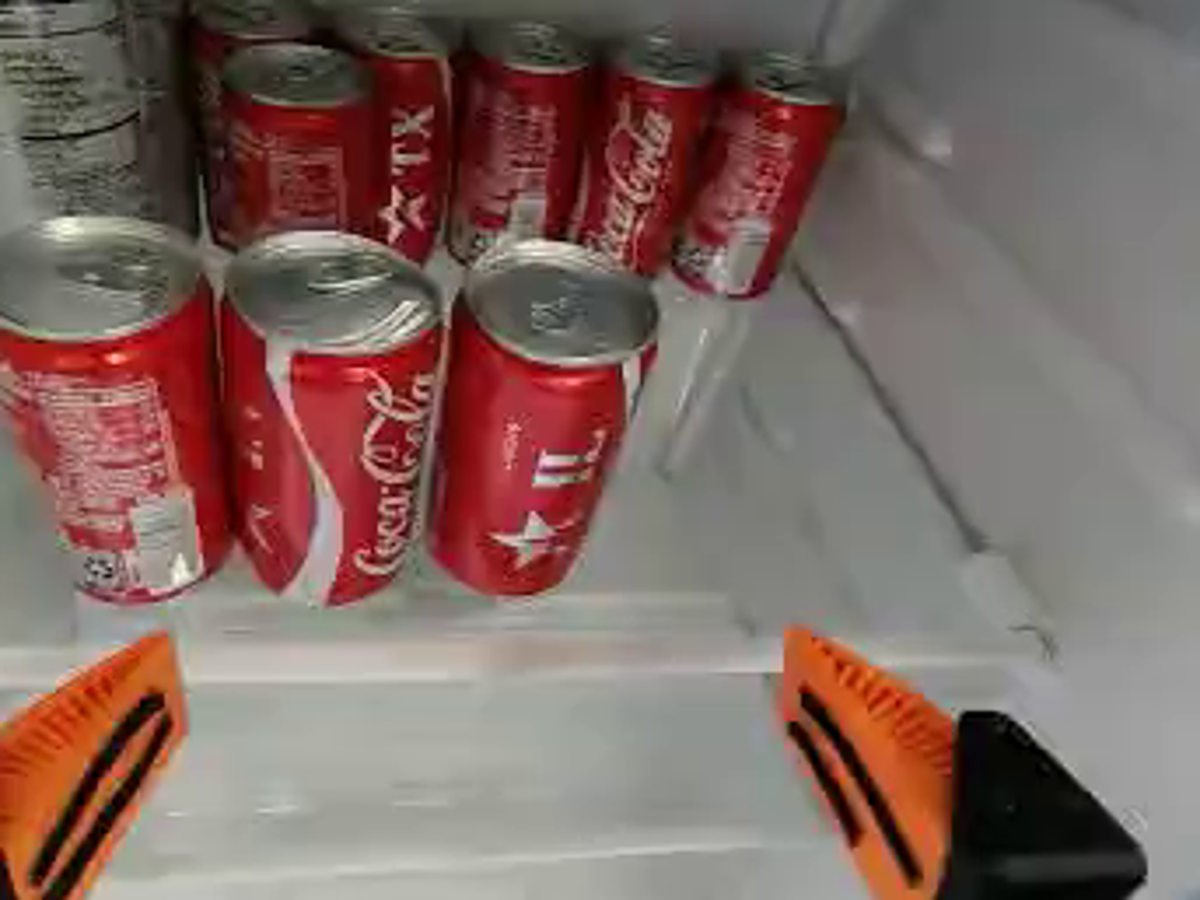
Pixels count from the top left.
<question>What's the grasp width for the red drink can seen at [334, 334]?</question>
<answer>approx. 0.054 m</answer>
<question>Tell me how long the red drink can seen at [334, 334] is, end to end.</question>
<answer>approx. 0.109 m</answer>
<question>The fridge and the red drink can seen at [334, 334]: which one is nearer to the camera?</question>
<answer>the red drink can</answer>
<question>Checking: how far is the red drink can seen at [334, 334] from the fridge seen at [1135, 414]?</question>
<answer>approx. 0.249 m</answer>
